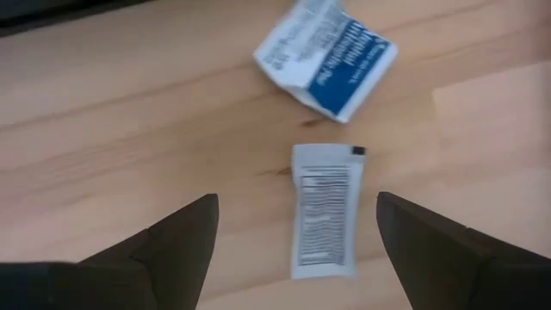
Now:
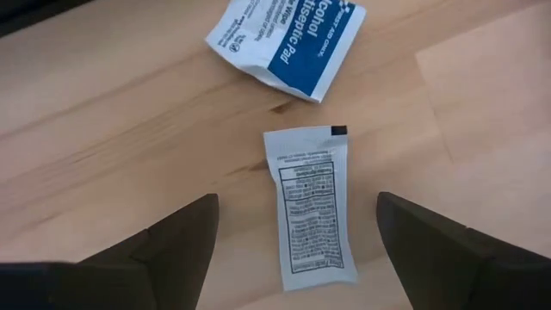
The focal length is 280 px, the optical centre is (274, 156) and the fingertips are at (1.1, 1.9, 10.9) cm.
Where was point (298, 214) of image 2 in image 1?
[312, 216]
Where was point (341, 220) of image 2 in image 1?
[348, 226]
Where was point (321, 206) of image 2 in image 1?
[333, 212]
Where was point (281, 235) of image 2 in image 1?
[294, 232]
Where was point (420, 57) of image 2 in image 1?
[436, 95]
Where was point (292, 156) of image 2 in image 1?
[314, 167]
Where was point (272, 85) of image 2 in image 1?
[306, 104]
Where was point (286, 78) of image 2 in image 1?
[319, 99]
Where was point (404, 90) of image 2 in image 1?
[417, 122]
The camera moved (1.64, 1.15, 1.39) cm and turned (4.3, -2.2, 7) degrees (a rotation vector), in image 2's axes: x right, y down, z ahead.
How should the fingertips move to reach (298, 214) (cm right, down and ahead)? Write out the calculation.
Same point in image 1: (312, 216)
Lens distortion: small
Corrected for the turn = (312, 216) rotated by (-4.3, 2.2, -7) degrees = (332, 233)
Disparity in x = 332 − 298 = 34 px
Pixels from centre = 332 − 274 = 58 px
Depth = (focal length × move right − pixels from centre × move ahead) / disparity = (280 × 1.64 − 58 × 1.39) / 34 = (459.2 − 80.62) / 34 = 378.58 / 34 = 11.1 cm
Right of the camera = (x − centre x) × depth / focal length = (298 − 274) × 11.1 / 280 = 1.0 cm
Down from the camera = (y − centre y) × depth / focal length = (214 − 156) × 11.1 / 280 = 2.3 cm
Offset = (right, down, depth) − fingertips = (1.0, 2.3, 11.1) − (1.1, 1.9, 10.9) = (-0.1, 0.4, 0.2) cm
Between the fingers? yes
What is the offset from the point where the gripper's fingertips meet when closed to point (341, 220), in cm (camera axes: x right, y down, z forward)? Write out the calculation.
Same point in image 1: (348, 226)
Lens distortion: small
Corrected for the turn = (348, 226) rotated by (-4.3, 2.2, -7) degrees = (371, 239)
Disparity in x = 371 − 341 = 30 px
Pixels from centre = 371 − 274 = 97 px
Depth = (focal length × move right − pixels from centre × move ahead) / disparity = (280 × 1.64 − 97 × 1.39) / 30 = (459.2 − 134.83) / 30 = 324.37 / 30 = 10.8 cm
Right of the camera = (x − centre x) × depth / focal length = (341 − 274) × 10.8 / 280 = 2.6 cm
Down from the camera = (y − centre y) × depth / focal length = (220 − 156) × 10.8 / 280 = 2.5 cm
Offset = (right, down, depth) − fingertips = (2.6, 2.5, 10.8) − (1.1, 1.9, 10.9) = (1.5, 0.6, -0.1) cm
Between the fingers? yes
